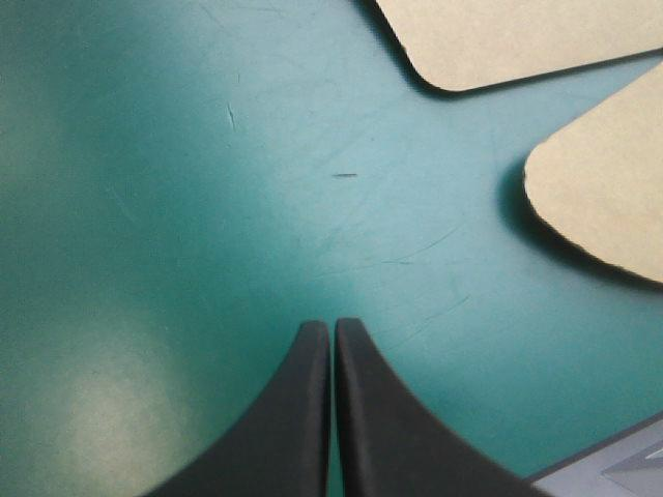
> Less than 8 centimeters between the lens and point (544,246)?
No
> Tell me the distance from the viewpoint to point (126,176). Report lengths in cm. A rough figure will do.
Depth: 20 centimeters.
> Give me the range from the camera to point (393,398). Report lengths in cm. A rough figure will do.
About 8 centimeters.
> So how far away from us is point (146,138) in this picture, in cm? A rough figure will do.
20 centimeters from the camera.
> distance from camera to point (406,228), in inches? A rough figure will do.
I'd estimate 8 inches.
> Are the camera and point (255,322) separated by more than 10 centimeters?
Yes
